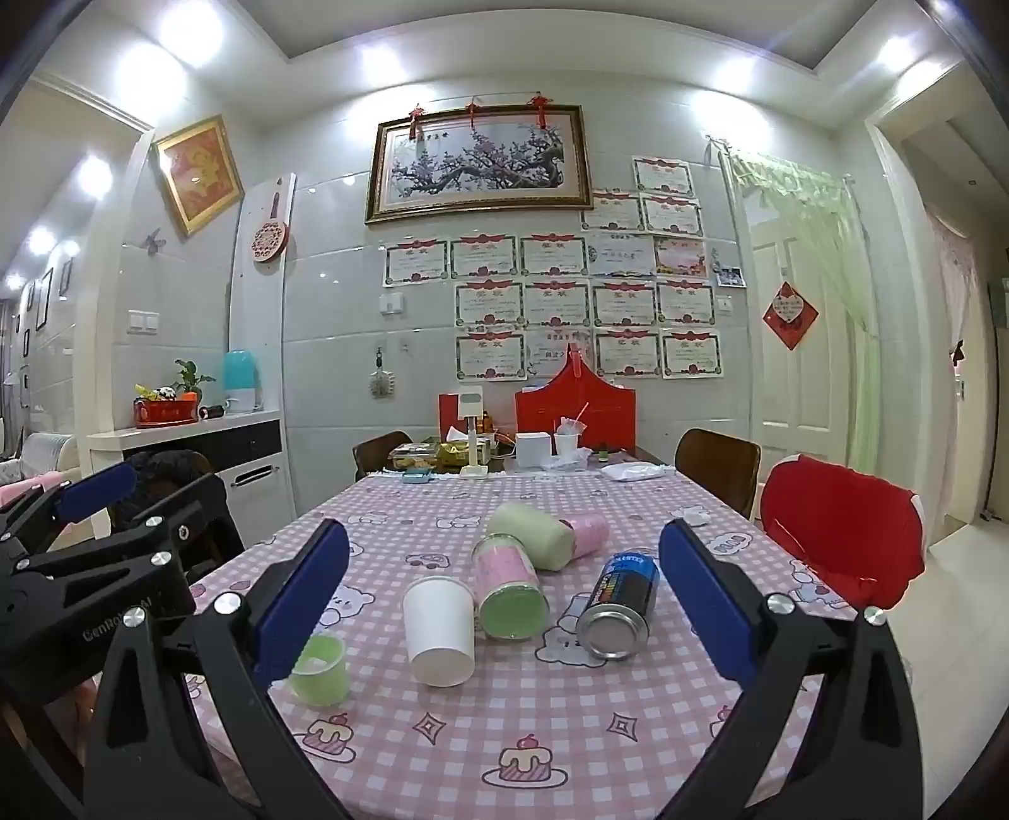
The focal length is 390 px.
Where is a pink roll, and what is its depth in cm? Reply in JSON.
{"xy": [590, 528], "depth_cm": 50.1}
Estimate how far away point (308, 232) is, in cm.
150.4
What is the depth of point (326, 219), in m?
1.494
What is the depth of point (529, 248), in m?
1.446
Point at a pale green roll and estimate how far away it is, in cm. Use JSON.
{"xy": [548, 542], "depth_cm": 45.4}
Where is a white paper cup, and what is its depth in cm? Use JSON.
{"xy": [436, 602], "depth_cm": 30.7}
